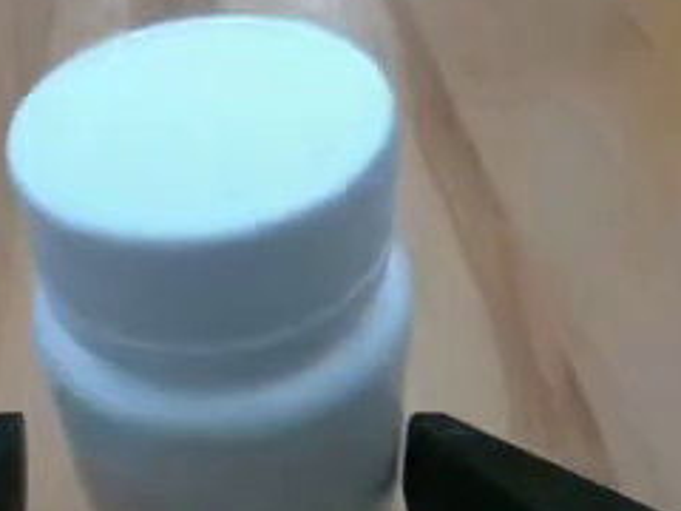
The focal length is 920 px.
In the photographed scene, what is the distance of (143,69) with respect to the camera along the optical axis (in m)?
0.091

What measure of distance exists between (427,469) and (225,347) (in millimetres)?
33

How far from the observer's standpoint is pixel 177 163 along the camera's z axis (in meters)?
0.080

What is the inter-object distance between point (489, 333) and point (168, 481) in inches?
3.20

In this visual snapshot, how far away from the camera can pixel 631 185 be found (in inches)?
7.45

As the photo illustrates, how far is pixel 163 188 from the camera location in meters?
0.077

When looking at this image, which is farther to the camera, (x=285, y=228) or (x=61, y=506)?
(x=61, y=506)

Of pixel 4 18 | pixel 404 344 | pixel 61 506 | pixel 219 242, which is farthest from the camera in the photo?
pixel 4 18

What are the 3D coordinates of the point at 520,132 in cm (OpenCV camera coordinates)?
(3.5, -2.5, 20.2)

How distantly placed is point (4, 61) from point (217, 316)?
0.591 ft

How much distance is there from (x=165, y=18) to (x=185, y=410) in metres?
0.182

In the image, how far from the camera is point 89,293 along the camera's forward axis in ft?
0.259

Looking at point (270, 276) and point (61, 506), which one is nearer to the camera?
point (270, 276)

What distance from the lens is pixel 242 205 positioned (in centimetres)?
7.6

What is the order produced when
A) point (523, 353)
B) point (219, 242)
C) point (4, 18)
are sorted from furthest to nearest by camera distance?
point (4, 18), point (523, 353), point (219, 242)

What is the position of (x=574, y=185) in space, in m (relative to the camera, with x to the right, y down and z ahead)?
(0.042, -0.013, 0.189)

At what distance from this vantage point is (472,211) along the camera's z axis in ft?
0.603

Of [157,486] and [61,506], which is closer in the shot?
[157,486]

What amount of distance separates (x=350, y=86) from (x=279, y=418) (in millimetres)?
31

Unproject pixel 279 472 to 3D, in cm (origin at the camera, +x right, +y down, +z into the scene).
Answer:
(-0.6, 2.1, 9.0)

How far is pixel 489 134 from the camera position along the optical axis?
7.95 inches

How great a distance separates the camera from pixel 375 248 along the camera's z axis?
3.41 inches

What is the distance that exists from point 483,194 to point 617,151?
0.094ft
